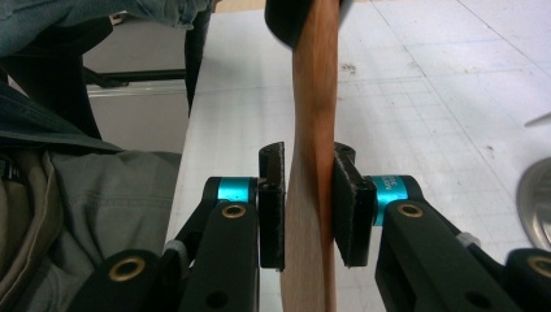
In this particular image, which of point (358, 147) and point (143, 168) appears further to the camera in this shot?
point (143, 168)

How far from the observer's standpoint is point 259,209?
7.7 centimetres

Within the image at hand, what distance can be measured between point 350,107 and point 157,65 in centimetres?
145.7

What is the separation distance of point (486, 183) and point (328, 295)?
0.633 ft

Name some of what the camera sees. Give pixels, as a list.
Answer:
- handle [312, 161]

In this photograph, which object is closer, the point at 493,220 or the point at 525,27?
the point at 493,220

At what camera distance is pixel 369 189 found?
7.3cm

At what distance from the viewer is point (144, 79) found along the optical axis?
55.82 inches

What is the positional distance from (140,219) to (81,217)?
53mm

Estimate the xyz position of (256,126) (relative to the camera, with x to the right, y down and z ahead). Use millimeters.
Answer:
(-18, -26, 262)

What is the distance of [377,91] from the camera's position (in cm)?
28.9

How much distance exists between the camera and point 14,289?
20.9 centimetres

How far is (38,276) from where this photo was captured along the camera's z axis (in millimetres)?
226

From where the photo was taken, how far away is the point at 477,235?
0.187 meters

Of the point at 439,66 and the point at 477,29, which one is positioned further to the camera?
the point at 477,29

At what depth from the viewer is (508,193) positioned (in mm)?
207

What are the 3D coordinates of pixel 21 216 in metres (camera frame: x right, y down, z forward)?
(-0.221, 0.053, 0.243)

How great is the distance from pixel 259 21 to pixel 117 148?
0.261 m
